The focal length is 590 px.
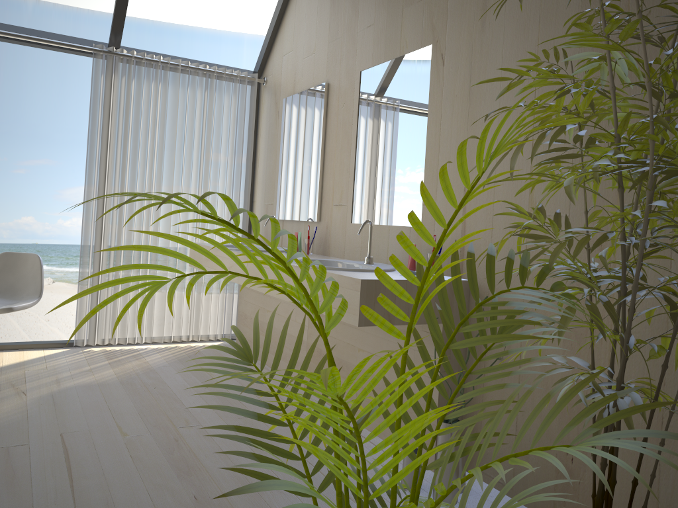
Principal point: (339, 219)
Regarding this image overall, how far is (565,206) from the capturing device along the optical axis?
79.9 inches

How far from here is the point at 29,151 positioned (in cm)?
1299

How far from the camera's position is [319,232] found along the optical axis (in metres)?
3.65

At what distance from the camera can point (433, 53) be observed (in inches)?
108

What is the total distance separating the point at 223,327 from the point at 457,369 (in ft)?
8.16

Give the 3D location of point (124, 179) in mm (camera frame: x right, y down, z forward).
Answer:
(-1499, -275, 4101)

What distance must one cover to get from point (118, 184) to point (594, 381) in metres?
3.69

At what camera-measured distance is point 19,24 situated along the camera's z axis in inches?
506

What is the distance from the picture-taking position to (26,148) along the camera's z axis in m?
13.0

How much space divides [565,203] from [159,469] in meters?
1.79

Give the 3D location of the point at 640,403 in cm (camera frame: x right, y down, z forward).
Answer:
(55, 34, 107)

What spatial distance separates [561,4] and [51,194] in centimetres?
1326

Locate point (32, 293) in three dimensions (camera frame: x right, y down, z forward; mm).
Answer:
(-1877, 457, 3592)

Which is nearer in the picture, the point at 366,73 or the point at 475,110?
the point at 475,110

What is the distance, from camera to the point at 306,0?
13.2 ft

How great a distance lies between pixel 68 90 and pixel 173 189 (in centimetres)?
1060

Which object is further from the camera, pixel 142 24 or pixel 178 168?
pixel 142 24

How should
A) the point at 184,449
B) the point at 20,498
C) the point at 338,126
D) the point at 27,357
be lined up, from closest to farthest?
the point at 20,498
the point at 184,449
the point at 338,126
the point at 27,357

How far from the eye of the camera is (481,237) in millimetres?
2387

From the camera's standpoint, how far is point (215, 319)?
14.6ft

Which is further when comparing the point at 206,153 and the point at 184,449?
the point at 206,153

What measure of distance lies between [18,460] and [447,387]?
66.3 inches

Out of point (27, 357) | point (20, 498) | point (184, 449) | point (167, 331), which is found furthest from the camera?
point (167, 331)
